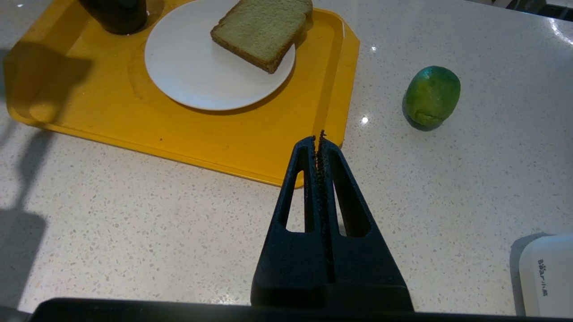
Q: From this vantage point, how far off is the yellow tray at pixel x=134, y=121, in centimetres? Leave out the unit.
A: 36.7
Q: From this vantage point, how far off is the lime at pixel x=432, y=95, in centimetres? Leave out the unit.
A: 34.3
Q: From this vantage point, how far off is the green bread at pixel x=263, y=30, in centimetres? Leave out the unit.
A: 40.1
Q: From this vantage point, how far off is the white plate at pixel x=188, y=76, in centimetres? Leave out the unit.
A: 37.3
